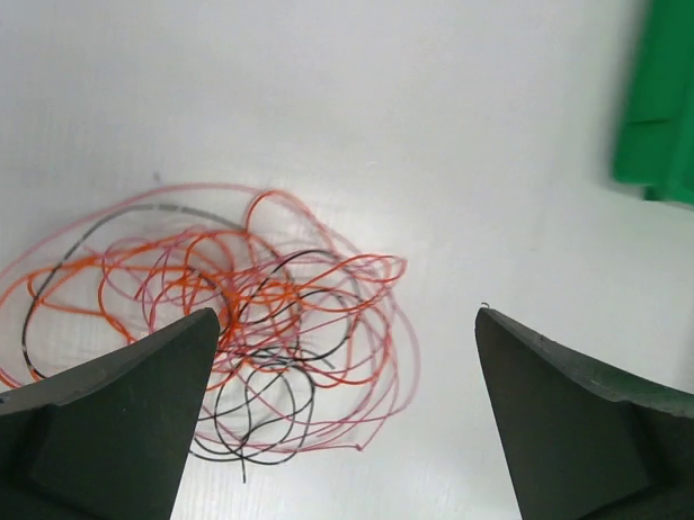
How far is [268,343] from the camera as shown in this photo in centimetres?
29.3

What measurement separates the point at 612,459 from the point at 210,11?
27.3cm

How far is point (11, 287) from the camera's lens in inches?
9.16

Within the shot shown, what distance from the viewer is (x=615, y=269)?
415mm

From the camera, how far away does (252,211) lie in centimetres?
27.5

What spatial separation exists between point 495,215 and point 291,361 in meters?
0.19

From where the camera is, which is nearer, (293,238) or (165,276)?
(165,276)

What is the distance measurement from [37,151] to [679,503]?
280 mm

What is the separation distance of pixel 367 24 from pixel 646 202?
0.32 metres

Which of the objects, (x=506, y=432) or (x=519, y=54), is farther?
(x=519, y=54)

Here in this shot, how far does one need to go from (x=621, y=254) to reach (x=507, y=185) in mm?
160

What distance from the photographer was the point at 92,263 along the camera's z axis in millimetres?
245

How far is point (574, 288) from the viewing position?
398 millimetres

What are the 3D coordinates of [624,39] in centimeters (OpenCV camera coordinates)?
(23.4, -18.5, 36.9)

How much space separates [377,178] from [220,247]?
11.5 centimetres

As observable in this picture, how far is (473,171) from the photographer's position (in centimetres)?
33.3

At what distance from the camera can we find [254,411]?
0.979ft

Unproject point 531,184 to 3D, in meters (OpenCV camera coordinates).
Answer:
(0.150, -0.062, 0.357)

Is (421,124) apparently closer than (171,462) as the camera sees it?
No

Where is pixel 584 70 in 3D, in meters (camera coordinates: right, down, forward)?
(0.193, -0.155, 0.358)

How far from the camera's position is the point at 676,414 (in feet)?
0.20

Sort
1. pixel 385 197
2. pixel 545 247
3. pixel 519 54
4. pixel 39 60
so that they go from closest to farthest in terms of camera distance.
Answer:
1. pixel 39 60
2. pixel 385 197
3. pixel 519 54
4. pixel 545 247

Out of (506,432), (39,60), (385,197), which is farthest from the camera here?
(385,197)
